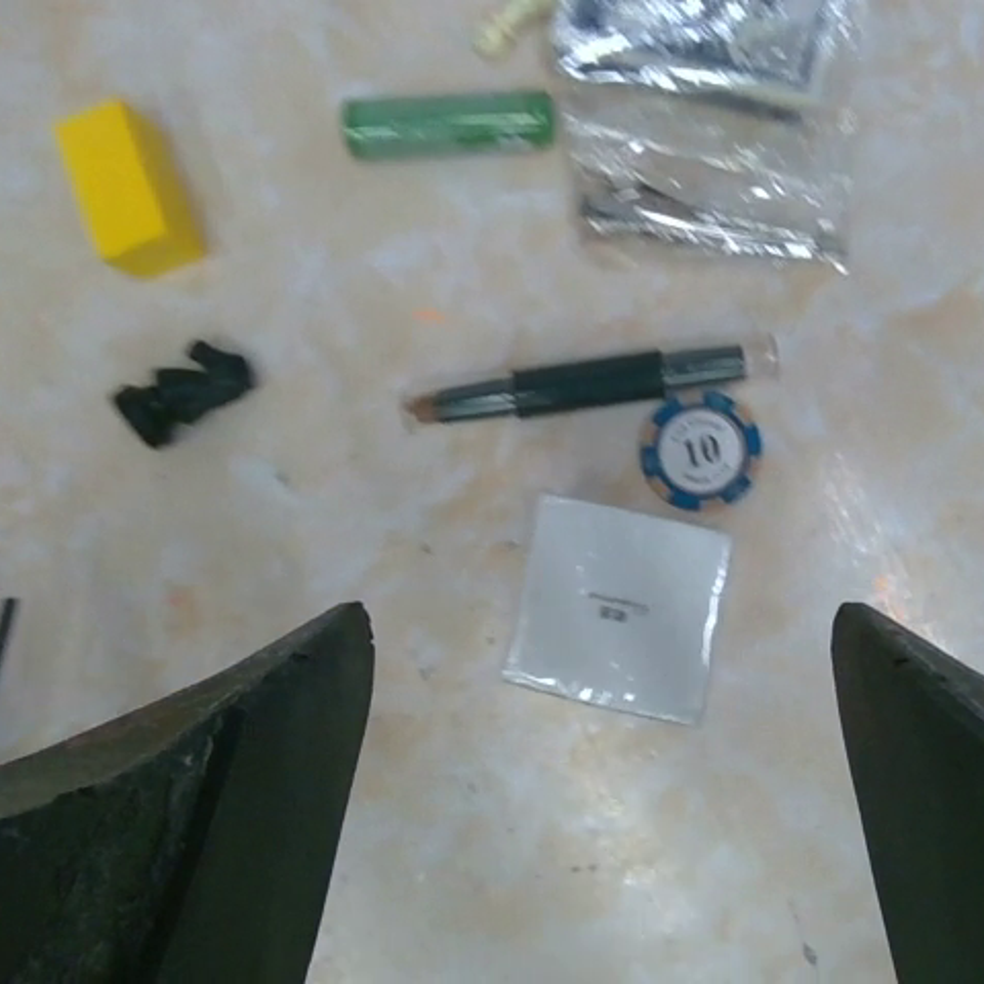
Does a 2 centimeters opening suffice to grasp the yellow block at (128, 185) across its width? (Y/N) N
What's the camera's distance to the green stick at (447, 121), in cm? 29.0 centimeters
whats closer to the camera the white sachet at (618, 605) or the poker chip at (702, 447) The white sachet
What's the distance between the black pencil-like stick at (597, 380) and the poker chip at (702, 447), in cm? 4.1 centimeters
